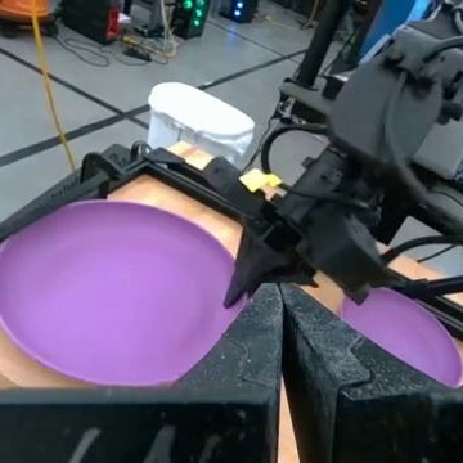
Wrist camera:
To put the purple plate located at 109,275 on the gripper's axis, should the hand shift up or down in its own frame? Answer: down
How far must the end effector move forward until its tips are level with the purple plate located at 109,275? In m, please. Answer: 0.228 m
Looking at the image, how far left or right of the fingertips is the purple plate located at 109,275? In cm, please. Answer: left: 12.6 cm
